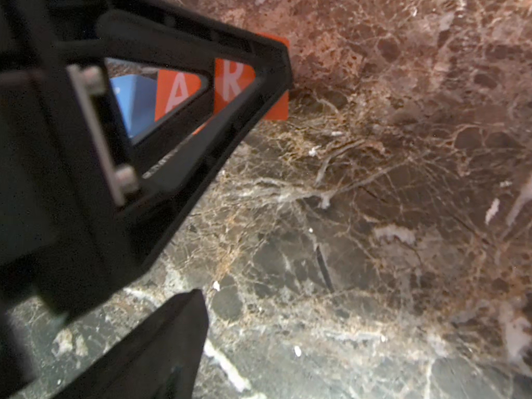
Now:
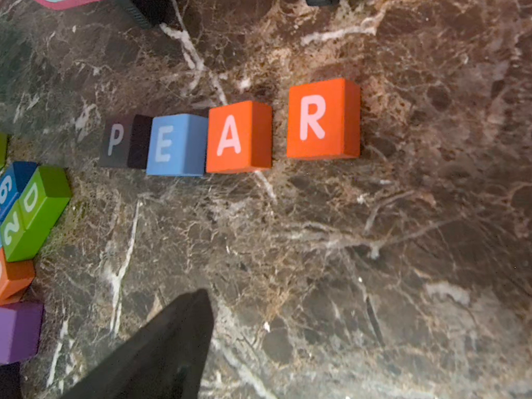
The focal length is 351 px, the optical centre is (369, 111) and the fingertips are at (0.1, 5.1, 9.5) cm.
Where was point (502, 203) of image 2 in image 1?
[446, 145]
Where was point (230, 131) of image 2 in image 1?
[179, 88]
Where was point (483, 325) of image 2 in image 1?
[427, 262]
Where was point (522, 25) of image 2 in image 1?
out of view
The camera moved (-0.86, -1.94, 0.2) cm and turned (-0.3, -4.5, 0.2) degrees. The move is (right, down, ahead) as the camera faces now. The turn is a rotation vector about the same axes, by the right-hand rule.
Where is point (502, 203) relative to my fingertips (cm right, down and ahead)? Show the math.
Match in image 1: (446, 145)
Lens distortion: small
With the camera's turn undone = (446, 145) rotated by (0.3, 4.5, -0.2) degrees = (476, 144)
Shift in y = 144 - 203 = -59 px
Pixels from centre = 144 - 111 = 33 px
Depth = (focal length × move down - pixels from centre × move ahead) / shift = (351 × (-1.94) - 33 × 0.2) / (-59) = (-680.94 - 6.6) / (-59) = -687.54 / (-59) = 11.7 cm
Right of the camera ≈ 4.4 cm
Down from the camera ≈ 2.9 cm
From the fingertips = (right, down, depth) - fingertips = (4.4, 2.9, 11.7) - (0.1, 5.1, 9.5) = (4.3, -2.2, 2.2) cm
Between the fingers? no
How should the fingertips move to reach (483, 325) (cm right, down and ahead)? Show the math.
Match in image 1: (427, 262)
Lens distortion: small
With the camera's turn undone = (427, 262) rotated by (0.3, 4.5, -0.2) degrees = (456, 262)
Shift in y = 262 - 325 = -63 px
Pixels from centre = 262 - 111 = 151 px
Depth = (focal length × move down - pixels from centre × move ahead) / shift = (351 × (-1.94) - 151 × 0.2) / (-63) = (-680.94 - 30.2) / (-63) = -711.14 / (-63) = 11.3 cm
Right of the camera ≈ 3.7 cm
Down from the camera ≈ 6.4 cm
From the fingertips = (right, down, depth) - fingertips = (3.7, 6.4, 11.3) - (0.1, 5.1, 9.5) = (3.6, 1.3, 1.8) cm
Between the fingers? no
